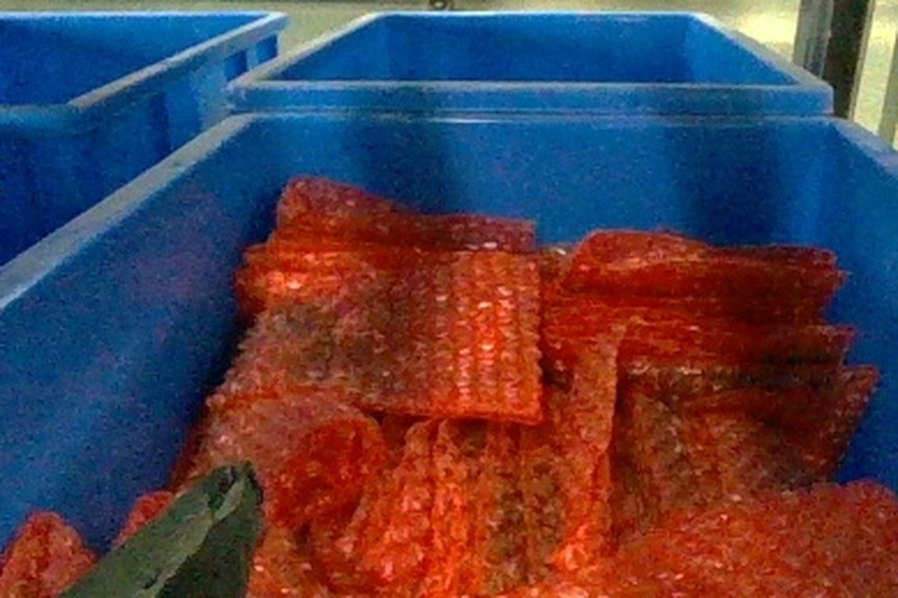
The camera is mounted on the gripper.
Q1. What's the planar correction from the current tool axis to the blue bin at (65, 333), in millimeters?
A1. 168 millimeters to the left / 98 millimeters down.

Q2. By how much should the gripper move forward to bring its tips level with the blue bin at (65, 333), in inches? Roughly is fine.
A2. Roughly 7 inches.

